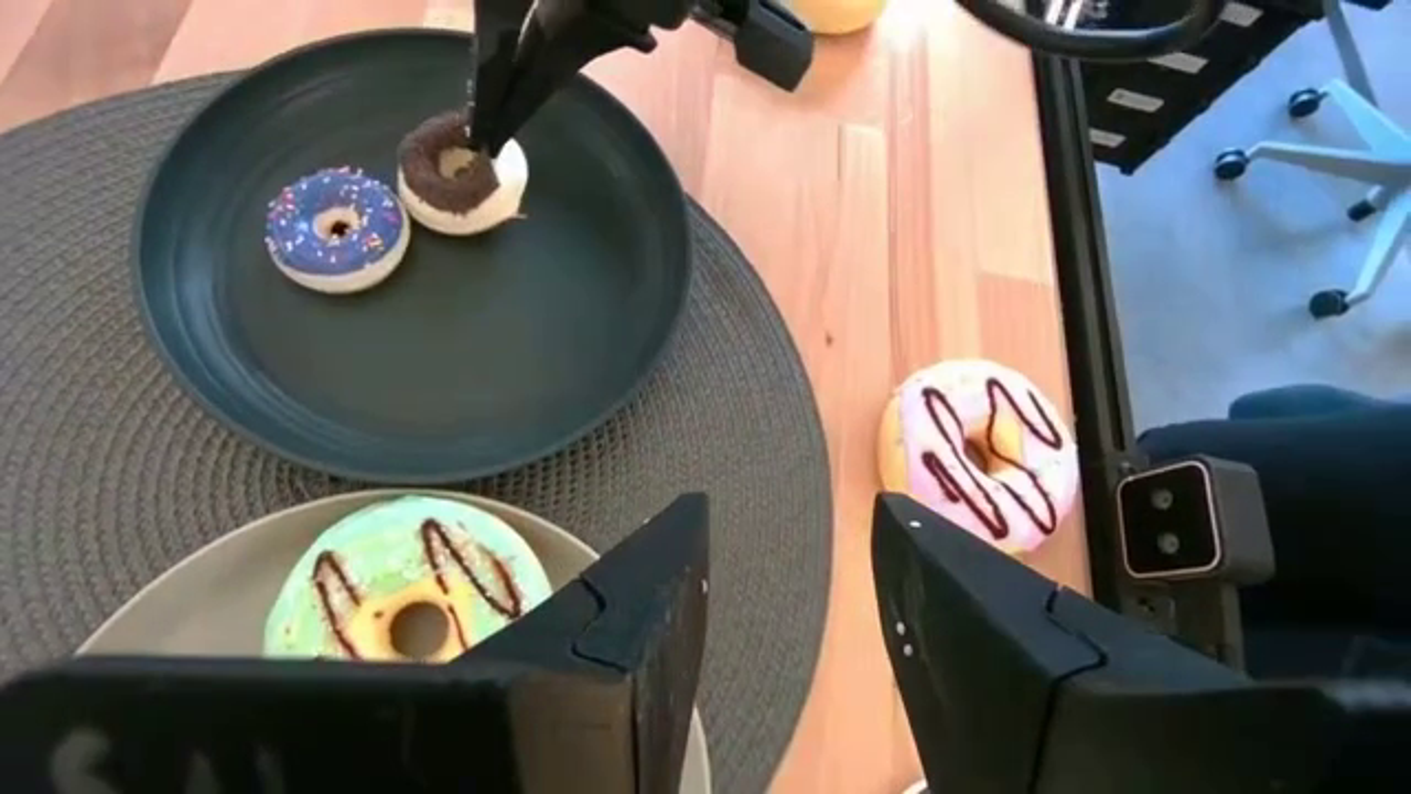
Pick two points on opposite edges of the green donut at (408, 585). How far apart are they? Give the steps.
Actual size ≈ 7.6 cm
Opposite edges: (285, 577), (550, 577)
Size in the image = 550 - 285 = 265 px
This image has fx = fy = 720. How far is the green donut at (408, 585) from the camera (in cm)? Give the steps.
Depth = focal length · actual size / size in the image = 720 · 7.6 / 265 = 20.6 cm
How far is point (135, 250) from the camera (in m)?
0.24
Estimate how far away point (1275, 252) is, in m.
1.81
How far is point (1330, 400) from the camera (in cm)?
80.9
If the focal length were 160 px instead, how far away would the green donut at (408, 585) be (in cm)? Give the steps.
Depth = focal length · actual size / size in the image = 160 · 7.6 / 265 = 4.6 cm
